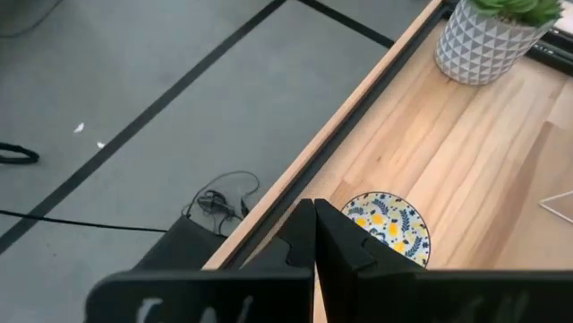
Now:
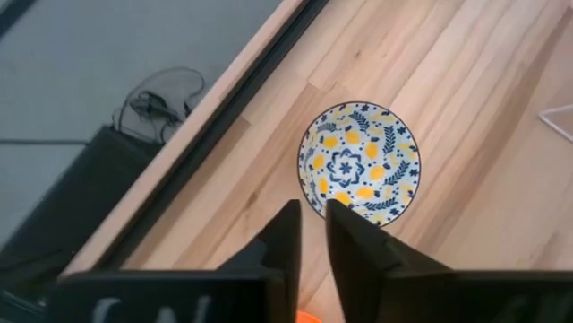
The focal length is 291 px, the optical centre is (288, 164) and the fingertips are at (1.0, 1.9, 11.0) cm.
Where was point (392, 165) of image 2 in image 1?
[410, 241]
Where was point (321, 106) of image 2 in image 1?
[352, 195]
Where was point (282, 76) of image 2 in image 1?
[323, 176]
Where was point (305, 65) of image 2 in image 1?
[340, 167]
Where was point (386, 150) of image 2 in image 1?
[404, 229]
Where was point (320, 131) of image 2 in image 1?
[351, 213]
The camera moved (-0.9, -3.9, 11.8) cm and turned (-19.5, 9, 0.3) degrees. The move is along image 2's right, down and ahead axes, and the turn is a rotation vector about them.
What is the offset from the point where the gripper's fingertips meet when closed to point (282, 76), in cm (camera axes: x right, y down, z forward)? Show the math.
Match in image 1: (323, 176)
Lens distortion: small
Without the rotation = (323, 176) rotated by (19.5, -9, -0.3) degrees = (277, 74)
Disparity in x = 277 − 282 = -5 px, too small to triangulate
Depth ≈ 32.5 cm
Right of the camera = (x − centre x) × depth / focal length = (282 − 288) × 32.5 / 291 = -0.7 cm
Down from the camera = (y − centre y) × depth / focal length = (76 − 164) × 32.5 / 291 = -9.8 cm
From the fingertips = (right, down, depth) − fingertips = (-0.7, -9.8, 32.5) − (1.0, 1.9, 11.0) = (-1.7, -11.7, 21.5) cm
Between the fingers? no
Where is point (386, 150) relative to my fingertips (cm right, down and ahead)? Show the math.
Match in image 1: (404, 229)
Lens distortion: small
Without the rotation = (404, 229) rotated by (19.5, -9, -0.3) degrees = (352, 127)
Disparity in x = 352 − 386 = -34 px
Pixels from centre = 352 − 288 = 64 px
Depth = (focal length × move right − pixels from centre × move ahead) / disparity = (291 × (-0.9) − 64 × 11.8) / (-34) = (-261.9 − 755.2) / (-34) = -1017.1 / (-34) = 29.9 cm
Right of the camera = (x − centre x) × depth / focal length = (386 − 288) × 29.9 / 291 = 10.1 cm
Down from the camera = (y − centre y) × depth / focal length = (150 − 164) × 29.9 / 291 = -1.4 cm
From the fingertips = (right, down, depth) − fingertips = (10.1, -1.4, 29.9) − (1.0, 1.9, 11.0) = (9.1, -3.3, 18.9) cm
Between the fingers? no
